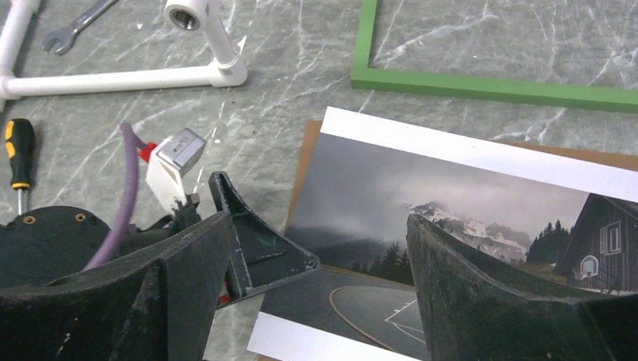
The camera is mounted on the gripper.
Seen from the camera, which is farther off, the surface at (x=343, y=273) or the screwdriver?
screwdriver

